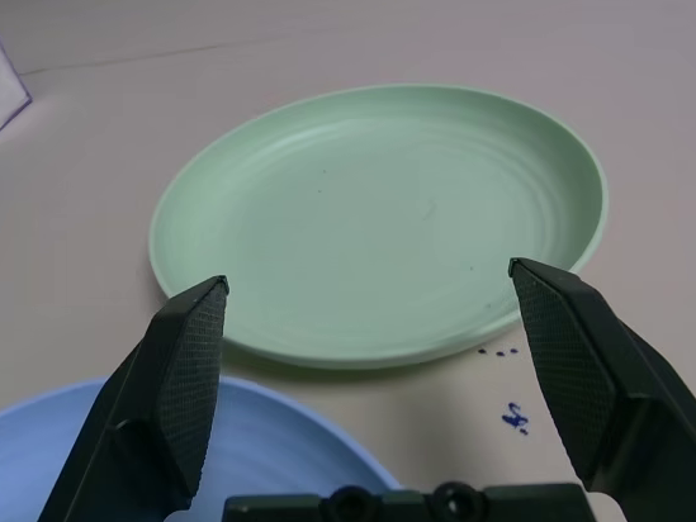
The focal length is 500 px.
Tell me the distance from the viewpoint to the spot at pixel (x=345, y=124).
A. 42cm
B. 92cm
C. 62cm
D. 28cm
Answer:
D
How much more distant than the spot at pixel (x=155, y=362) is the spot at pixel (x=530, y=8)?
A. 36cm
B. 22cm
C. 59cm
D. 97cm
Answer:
A
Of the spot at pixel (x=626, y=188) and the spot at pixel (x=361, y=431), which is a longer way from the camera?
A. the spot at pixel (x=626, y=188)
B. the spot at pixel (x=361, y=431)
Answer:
A
